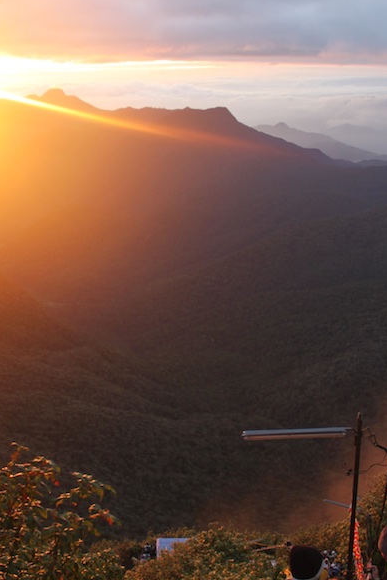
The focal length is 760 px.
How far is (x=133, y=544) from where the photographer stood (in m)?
23.4

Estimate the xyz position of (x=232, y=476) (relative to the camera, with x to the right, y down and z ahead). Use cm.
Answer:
(173, 831, 3359)

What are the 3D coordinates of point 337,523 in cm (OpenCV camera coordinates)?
(418, 679, 2200)

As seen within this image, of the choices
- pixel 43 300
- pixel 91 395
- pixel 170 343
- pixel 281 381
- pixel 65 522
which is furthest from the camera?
pixel 43 300

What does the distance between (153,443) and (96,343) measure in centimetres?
1560

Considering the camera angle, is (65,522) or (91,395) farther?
(91,395)

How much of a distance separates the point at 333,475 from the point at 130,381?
13856 mm

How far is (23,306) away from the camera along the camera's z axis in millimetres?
49221

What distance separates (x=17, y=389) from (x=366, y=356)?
23.4 metres

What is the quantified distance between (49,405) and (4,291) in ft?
61.0

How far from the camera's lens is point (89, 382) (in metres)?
40.4

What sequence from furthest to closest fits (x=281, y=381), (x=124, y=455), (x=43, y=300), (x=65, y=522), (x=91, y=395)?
(x=43, y=300) > (x=281, y=381) > (x=91, y=395) > (x=124, y=455) > (x=65, y=522)

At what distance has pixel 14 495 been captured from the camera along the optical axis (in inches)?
195

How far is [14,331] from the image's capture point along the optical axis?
149 feet

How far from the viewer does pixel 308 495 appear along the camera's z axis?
32.6 m

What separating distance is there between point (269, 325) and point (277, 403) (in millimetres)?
17012

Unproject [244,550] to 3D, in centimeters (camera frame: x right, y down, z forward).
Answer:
(129, 660, 1907)

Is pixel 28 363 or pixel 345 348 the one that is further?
pixel 345 348

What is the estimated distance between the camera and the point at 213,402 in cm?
4415

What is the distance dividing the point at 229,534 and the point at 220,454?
14837mm

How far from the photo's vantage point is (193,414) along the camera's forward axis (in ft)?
135

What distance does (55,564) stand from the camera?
20.5 feet

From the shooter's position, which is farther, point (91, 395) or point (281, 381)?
point (281, 381)
